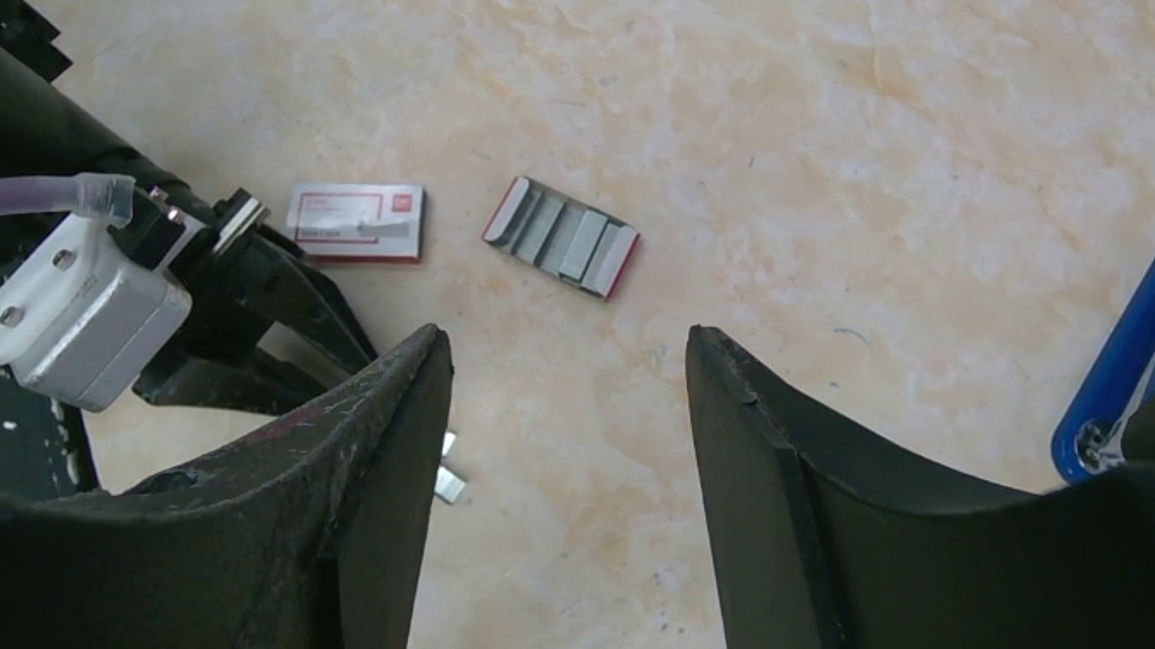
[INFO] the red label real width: 39 millimetres
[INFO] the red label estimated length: 68 millimetres
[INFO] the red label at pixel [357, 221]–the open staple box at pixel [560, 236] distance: 103 millimetres
